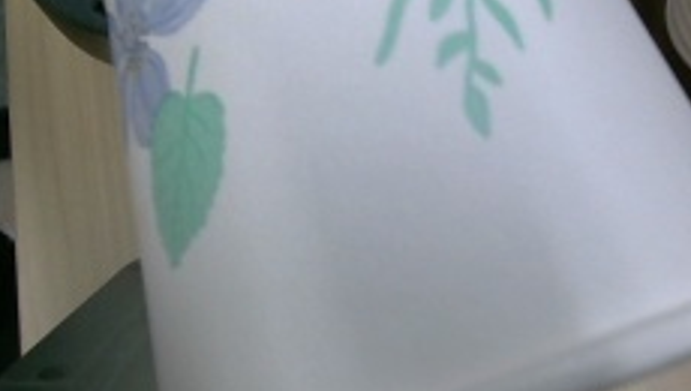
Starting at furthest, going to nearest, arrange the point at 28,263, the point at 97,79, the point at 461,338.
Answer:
the point at 97,79 → the point at 28,263 → the point at 461,338

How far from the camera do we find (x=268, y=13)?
6.9 cm

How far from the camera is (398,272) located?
58 mm

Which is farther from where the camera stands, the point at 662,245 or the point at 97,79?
the point at 97,79

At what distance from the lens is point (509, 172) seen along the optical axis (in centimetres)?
5.9

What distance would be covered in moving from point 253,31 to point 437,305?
0.03 metres

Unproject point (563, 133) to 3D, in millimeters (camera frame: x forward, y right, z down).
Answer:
(60, 21, -6)

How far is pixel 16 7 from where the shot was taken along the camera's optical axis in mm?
262

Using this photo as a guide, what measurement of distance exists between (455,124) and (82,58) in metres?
0.22

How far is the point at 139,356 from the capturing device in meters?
0.07

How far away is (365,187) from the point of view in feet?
0.20

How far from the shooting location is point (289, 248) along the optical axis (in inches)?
2.44

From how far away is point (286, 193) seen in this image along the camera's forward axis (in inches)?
2.49

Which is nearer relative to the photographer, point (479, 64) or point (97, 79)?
point (479, 64)

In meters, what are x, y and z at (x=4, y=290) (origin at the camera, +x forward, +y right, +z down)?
(0.290, -0.144, 0.041)

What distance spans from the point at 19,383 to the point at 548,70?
0.06m

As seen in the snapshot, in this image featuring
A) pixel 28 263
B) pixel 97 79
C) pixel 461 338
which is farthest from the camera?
pixel 97 79

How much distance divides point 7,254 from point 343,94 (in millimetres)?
282

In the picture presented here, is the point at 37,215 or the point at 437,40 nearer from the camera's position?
the point at 437,40

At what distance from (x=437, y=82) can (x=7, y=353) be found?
0.26m

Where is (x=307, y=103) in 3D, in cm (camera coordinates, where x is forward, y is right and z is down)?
(6.5, -0.3, -0.9)

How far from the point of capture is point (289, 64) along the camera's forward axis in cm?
6.6
